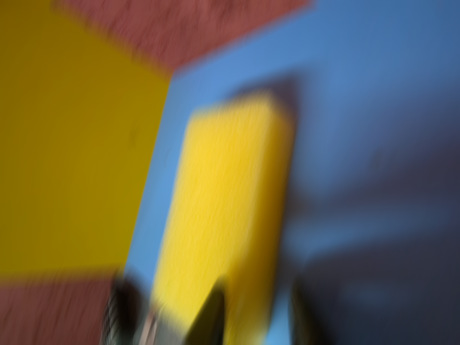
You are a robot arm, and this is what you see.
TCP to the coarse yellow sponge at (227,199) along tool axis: 2.6 centimeters
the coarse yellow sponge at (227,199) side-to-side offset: 1.1 centimeters to the left
